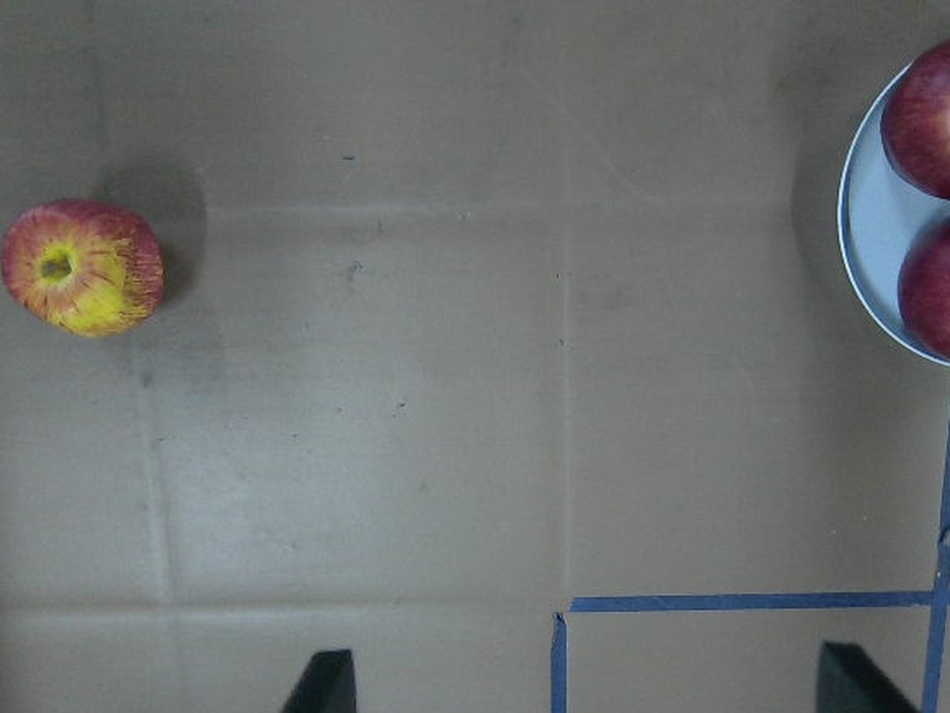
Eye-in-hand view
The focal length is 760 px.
Question: How much distance separates the camera from the plate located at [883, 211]?
Answer: 0.418 m.

Question: The apple located at [82, 261]: offset from the fingertips, in the hand frame?
Answer: 0.229 m to the left; 0.097 m up; 0.220 m forward.

Question: Is the plate left or right of the gripper, and by how much?
Answer: 0.185 m to the right.

